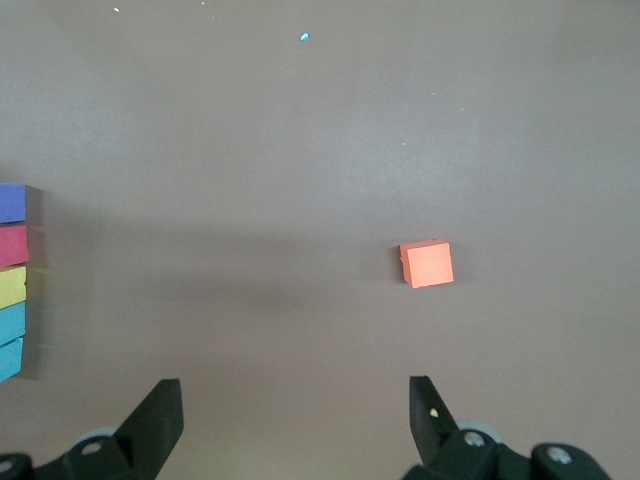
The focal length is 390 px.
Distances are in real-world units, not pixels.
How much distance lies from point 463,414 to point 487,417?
0.136 ft

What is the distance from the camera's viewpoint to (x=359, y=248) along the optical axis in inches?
24.51

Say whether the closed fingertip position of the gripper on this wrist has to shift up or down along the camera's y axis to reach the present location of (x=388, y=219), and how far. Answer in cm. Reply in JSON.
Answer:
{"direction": "up", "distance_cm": 9.5}

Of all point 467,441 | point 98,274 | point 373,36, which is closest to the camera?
point 467,441

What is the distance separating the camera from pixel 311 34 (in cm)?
58.0

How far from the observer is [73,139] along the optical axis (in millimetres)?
610

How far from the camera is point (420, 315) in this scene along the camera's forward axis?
2.083 feet

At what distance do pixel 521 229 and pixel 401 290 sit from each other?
0.699 feet

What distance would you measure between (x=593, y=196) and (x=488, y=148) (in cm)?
18.4

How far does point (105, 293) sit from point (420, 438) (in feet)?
2.126

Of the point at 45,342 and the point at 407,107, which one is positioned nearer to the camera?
the point at 407,107

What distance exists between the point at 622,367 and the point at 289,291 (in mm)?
567

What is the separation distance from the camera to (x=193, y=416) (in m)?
0.667

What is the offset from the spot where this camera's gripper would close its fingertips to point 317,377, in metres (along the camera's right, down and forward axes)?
(0.002, 0.170, 0.489)

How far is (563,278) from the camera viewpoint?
0.620 meters

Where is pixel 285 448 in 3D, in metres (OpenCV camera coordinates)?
(-0.064, 0.361, 0.671)

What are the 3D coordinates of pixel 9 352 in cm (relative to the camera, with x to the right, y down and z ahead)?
(-51.3, 18.2, 62.8)

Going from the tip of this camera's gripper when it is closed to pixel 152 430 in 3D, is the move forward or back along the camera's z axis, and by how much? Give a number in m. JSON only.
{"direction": "back", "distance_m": 0.041}

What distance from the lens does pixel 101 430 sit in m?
0.672

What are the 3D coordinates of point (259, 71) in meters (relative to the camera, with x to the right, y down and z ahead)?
(-0.096, -0.260, 0.589)

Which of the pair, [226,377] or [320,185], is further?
[226,377]

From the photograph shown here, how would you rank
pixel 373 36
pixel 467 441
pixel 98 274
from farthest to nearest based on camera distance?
pixel 98 274 → pixel 373 36 → pixel 467 441

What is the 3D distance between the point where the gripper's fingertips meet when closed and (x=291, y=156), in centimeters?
48.3

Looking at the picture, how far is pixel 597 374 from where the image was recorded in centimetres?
63.9

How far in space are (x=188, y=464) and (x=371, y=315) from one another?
0.421 metres

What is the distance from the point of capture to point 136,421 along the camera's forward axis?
11.6cm

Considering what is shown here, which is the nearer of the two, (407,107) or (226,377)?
(407,107)
